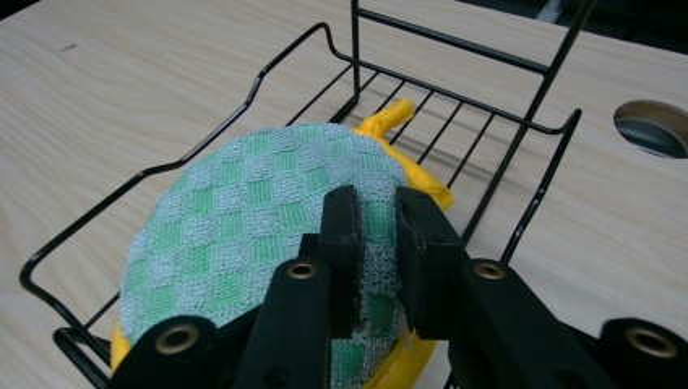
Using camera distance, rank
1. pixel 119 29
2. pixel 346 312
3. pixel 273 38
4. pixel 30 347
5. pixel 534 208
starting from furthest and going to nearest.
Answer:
1. pixel 119 29
2. pixel 273 38
3. pixel 30 347
4. pixel 534 208
5. pixel 346 312

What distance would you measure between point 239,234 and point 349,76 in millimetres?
185

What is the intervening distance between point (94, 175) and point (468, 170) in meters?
0.235

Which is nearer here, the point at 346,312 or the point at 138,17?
the point at 346,312

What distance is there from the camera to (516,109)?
234 mm

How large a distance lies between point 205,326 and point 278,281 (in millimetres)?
15

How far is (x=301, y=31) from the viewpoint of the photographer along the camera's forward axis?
0.304 metres

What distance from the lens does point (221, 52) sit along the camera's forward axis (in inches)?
11.60

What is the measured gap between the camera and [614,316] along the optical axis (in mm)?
156

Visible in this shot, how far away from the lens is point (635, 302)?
6.26 inches

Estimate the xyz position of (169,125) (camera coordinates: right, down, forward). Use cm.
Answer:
(-12.3, -4.8, 24.8)

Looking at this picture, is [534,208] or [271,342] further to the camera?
[534,208]

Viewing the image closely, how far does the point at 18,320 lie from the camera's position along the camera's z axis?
176mm

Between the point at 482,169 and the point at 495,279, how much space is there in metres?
0.154

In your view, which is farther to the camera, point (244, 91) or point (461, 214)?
point (244, 91)

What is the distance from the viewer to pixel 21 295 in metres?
0.183

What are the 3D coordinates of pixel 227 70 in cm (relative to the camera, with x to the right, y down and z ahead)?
(-9.2, -9.8, 28.0)

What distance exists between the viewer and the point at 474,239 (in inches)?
7.18

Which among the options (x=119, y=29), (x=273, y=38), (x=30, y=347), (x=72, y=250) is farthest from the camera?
(x=119, y=29)

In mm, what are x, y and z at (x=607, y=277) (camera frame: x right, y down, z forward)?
(125, 40, 166)

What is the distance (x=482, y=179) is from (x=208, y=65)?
0.748 feet

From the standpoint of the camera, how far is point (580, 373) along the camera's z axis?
0.045 m

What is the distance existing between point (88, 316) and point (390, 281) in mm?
165
